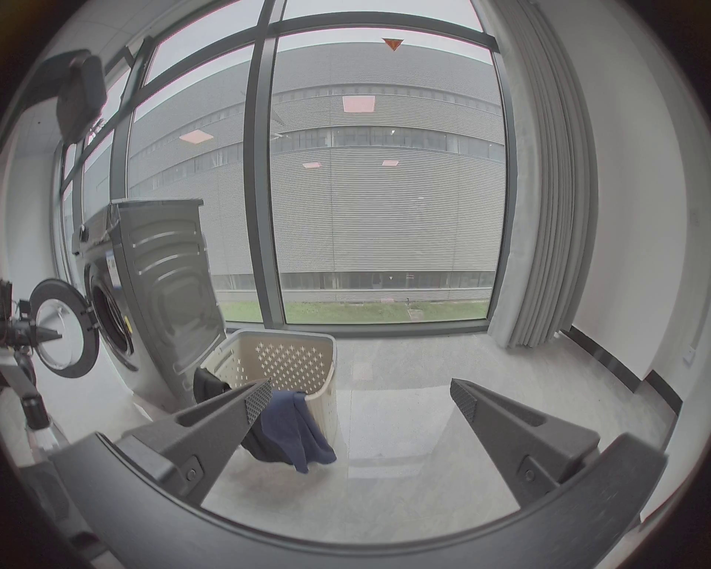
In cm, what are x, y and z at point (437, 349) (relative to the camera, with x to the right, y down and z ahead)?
(47.5, 38.5, 104.1)

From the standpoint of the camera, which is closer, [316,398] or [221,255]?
[316,398]

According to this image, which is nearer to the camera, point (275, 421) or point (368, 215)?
point (275, 421)

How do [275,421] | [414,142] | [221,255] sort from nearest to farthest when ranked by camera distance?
[275,421] → [414,142] → [221,255]

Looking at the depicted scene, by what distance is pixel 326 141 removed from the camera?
2.901 feet

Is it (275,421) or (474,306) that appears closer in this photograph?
(275,421)

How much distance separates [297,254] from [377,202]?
543mm

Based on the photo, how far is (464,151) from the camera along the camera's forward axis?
0.884 metres

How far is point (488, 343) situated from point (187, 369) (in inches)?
61.46

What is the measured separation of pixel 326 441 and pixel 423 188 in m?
1.195

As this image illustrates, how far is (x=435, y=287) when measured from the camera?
3.848ft

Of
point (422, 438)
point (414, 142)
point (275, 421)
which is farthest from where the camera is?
point (414, 142)

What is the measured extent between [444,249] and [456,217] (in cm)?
20.3

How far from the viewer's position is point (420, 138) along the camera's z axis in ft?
2.858

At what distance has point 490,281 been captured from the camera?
1158 mm

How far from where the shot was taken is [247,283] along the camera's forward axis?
1148 millimetres

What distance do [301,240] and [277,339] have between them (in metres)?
0.633

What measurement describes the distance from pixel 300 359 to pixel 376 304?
26.43 inches

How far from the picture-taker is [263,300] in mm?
1027

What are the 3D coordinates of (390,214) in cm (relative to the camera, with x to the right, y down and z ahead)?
(19.3, -38.8, 102.4)

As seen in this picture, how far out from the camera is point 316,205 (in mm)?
1006

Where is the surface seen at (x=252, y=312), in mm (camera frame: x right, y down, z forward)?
(-707, 195, 1220)

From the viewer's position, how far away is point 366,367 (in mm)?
940
